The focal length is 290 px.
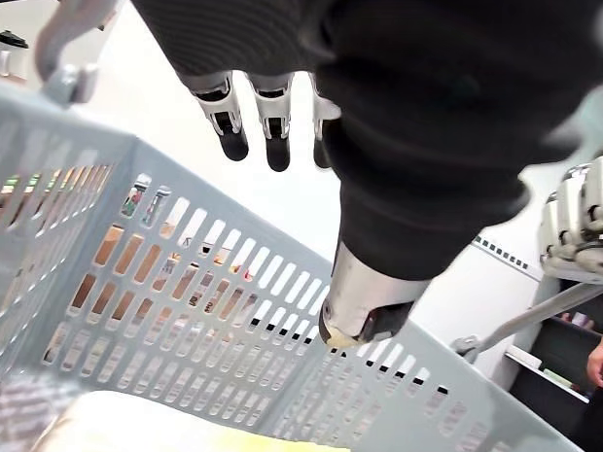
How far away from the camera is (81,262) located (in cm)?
22.6

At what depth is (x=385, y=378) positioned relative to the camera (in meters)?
0.249

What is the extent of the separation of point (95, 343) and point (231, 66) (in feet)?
0.825

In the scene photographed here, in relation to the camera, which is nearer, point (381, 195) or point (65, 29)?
point (381, 195)

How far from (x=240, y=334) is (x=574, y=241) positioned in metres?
0.242

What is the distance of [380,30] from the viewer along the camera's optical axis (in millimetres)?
49

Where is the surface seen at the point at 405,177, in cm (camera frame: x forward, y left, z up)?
(6.0, -2.1, 1.0)

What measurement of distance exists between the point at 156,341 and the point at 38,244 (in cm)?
12.8

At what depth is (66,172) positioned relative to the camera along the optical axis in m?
0.145

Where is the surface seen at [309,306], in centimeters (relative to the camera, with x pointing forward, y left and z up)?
(27.3, -0.8, -7.6)

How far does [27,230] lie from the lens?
0.449 ft

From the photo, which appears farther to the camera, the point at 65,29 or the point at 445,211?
the point at 65,29

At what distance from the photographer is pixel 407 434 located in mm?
229

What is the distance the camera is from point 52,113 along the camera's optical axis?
0.366 feet

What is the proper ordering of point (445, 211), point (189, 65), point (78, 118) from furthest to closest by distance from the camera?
point (78, 118) → point (189, 65) → point (445, 211)

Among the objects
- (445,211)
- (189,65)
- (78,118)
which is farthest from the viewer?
(78,118)

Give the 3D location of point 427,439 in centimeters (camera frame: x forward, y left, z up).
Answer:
(22.0, -9.7, -16.5)

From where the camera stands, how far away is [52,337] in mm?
225

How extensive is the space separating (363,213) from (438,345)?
215 millimetres

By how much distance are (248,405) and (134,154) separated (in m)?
0.236

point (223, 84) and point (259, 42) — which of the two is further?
point (223, 84)

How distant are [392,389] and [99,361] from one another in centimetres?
24.2

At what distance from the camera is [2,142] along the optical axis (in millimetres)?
93
